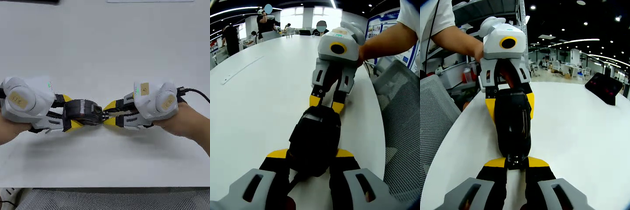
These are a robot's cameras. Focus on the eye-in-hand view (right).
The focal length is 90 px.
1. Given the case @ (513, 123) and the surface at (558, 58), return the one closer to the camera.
The case @ (513, 123)
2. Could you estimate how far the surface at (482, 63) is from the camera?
15.0 centimetres
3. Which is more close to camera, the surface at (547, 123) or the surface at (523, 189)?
The surface at (523, 189)
